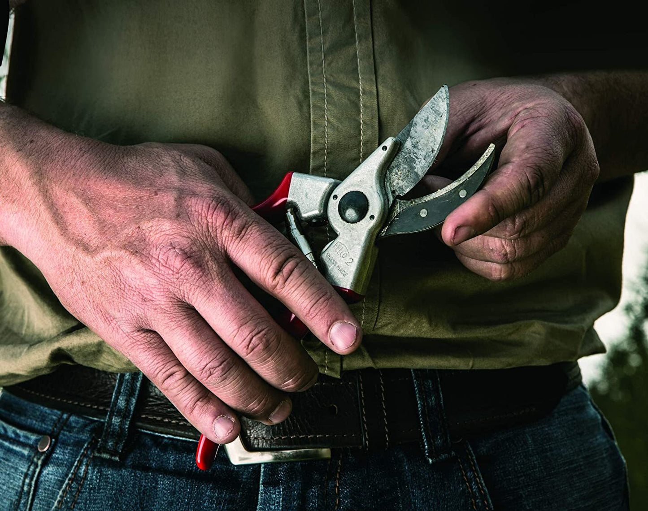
The real-world length of the pruning shears @ (367, 210) comes to approximately 21.7 centimeters.
The true width of the brown leather belt is 3.6 centimeters.
The true length of the jeans belt loop @ (432, 416), not its pixel size, is 5.0 centimeters.
